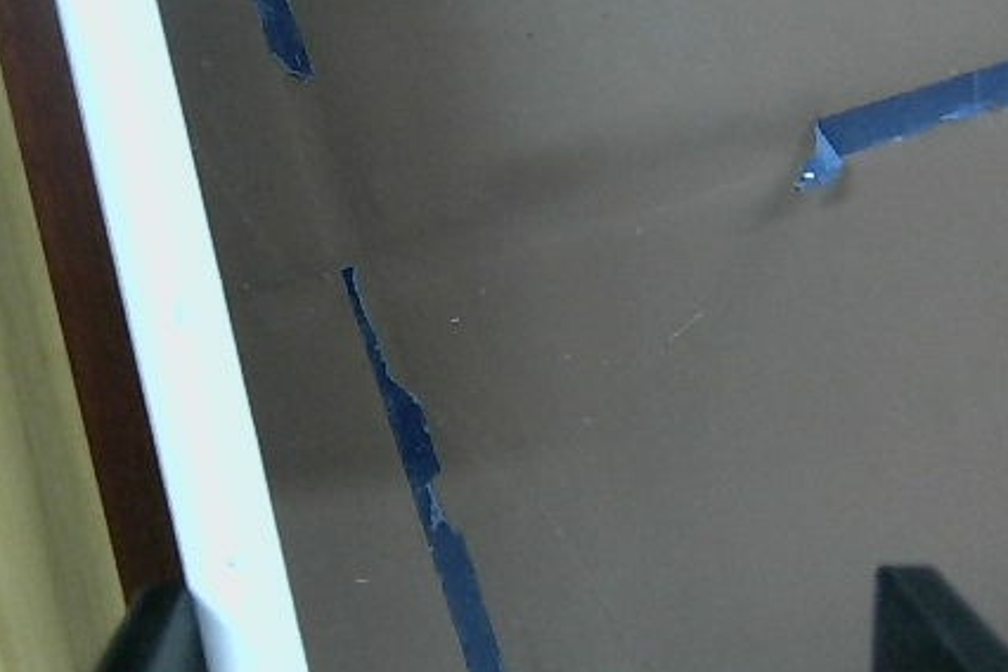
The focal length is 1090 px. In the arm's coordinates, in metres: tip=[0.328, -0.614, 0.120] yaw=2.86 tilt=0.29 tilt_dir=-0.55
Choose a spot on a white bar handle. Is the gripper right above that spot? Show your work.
White bar handle: at (140, 230)
Where the gripper would land: (633, 429)
Error right in the image ≈ -0.040 m
Error up in the image ≈ 0.056 m
Image right, in the arm's axes = (cos(yaw), sin(yaw)) = (cos(2.86), sin(2.86)) = (-0.961, 0.278)
Image up, in the arm's axes = (-sin(yaw), cos(yaw)) = (-0.278, -0.961)
Move = error right × image right + error up × image up = -0.040 × (-0.961, 0.278) + 0.056 × (-0.278, -0.961) = (0.023, -0.065) m
Target = tip + move = (0.328, -0.614) + (0.023, -0.065) = (0.351, -0.679) m
Length of the move = √(0.023² + (-0.065)²) = 0.069 m
Lined up (within 0.02 m)? 0.069 ≥ 0.02, so no
